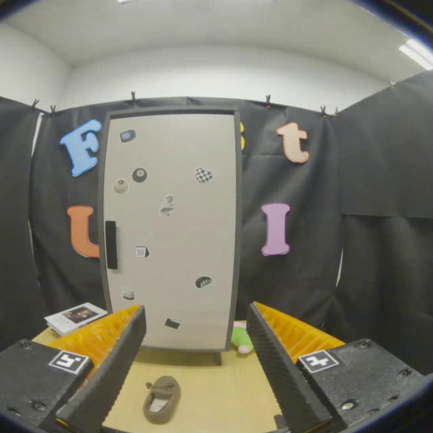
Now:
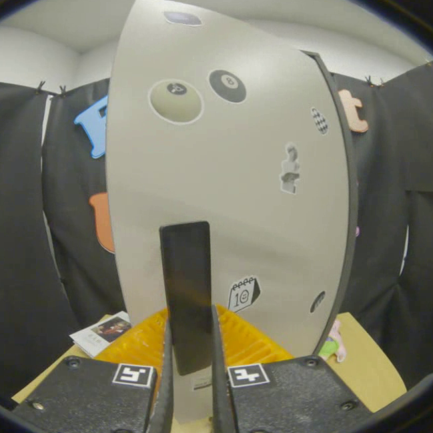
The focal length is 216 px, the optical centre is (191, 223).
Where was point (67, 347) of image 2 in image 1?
[38, 331]
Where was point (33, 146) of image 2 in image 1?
[23, 158]
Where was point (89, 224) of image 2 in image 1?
[65, 231]
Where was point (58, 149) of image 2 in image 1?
[44, 163]
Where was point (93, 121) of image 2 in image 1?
[75, 143]
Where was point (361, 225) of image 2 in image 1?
[291, 244]
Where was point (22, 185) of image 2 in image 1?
[14, 192]
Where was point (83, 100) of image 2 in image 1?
[69, 122]
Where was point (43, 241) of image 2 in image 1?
[26, 241]
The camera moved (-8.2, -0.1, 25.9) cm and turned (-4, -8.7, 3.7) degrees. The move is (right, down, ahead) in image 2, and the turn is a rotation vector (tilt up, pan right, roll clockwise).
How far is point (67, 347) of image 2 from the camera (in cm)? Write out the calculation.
In image 1: (38, 331)
Lens distortion: too large to triangulate
Depth ≈ 81.6 cm
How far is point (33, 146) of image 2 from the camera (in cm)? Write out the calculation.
In image 1: (23, 158)
Lens distortion: too large to triangulate
Depth ≈ 76.8 cm
